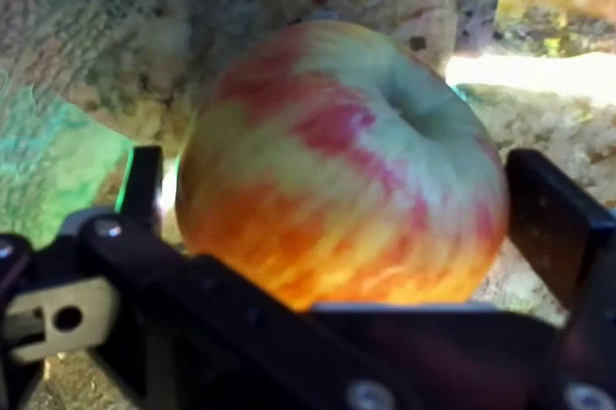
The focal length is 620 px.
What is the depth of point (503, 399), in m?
0.080
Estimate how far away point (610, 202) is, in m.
0.208
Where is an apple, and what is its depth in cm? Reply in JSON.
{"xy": [333, 187], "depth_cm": 12.5}
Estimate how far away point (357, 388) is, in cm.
7.1
